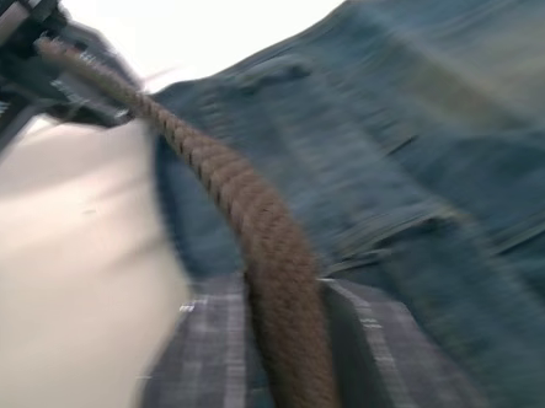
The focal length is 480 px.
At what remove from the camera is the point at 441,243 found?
0.227m

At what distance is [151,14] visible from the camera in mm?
473

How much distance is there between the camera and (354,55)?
1.162ft

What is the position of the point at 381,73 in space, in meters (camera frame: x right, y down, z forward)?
(0.074, -0.088, 0.335)

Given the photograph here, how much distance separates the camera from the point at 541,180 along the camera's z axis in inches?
9.60

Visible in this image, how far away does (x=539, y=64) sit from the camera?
31.1 cm

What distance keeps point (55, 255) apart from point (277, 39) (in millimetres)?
238

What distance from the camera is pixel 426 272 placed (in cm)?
21.8

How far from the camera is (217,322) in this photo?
7.1 centimetres

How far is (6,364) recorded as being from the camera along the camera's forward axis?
24.2cm

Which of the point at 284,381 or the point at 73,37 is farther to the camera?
the point at 73,37

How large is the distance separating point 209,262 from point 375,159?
0.110m

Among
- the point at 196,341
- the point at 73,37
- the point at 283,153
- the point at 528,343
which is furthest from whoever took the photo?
the point at 283,153

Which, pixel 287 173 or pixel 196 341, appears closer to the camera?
pixel 196 341

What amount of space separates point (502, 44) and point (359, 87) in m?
0.101

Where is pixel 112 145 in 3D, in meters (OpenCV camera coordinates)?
(-0.116, -0.042, 0.348)

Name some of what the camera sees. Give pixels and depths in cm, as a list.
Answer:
- belt (278, 272): 8.6 cm
